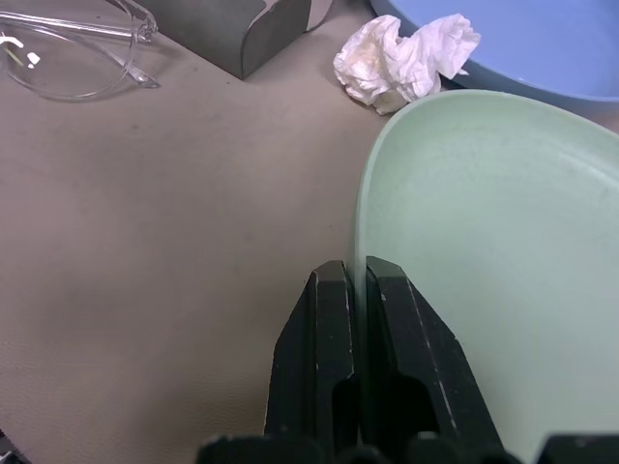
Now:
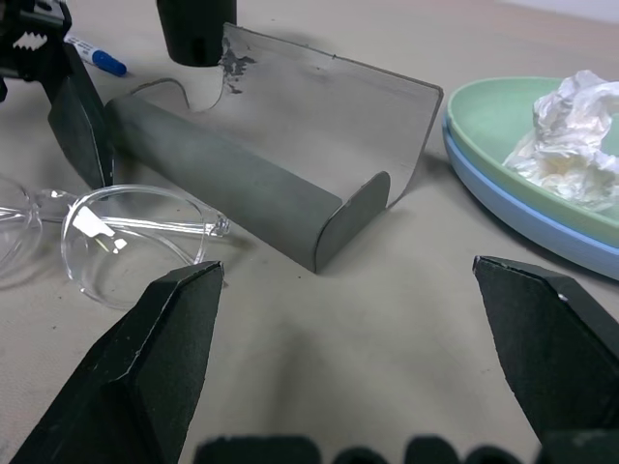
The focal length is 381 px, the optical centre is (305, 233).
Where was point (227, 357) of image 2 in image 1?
[166, 140]
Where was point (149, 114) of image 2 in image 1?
out of view
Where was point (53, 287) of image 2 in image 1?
out of view
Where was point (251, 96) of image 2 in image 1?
out of view
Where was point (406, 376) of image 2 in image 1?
[316, 157]
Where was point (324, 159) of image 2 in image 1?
out of view
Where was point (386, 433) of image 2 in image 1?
[299, 192]
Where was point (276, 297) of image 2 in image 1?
[206, 97]
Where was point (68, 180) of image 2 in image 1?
out of view
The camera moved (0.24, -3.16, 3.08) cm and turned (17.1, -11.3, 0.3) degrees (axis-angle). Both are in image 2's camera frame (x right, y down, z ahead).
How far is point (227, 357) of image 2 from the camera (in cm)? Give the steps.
Match in image 1: (166, 140)
Lens distortion: small
Corrected for the turn = (166, 140) rotated by (-17.1, 11.3, -0.3) degrees = (249, 258)
Disparity in y = 258 − 357 = -99 px
Pixels from centre = 258 − 233 = 25 px
Depth = (focal length × move down − pixels from centre × move ahead) / disparity = (381 × (-3.16) − 25 × 3.08) / (-99) = (-1203.96 − 77) / (-99) = -1280.96 / (-99) = 12.9 cm
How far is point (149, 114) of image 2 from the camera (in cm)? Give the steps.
Match in image 1: out of view, so can't triangulate
Estimated depth ≈ 18.3 cm
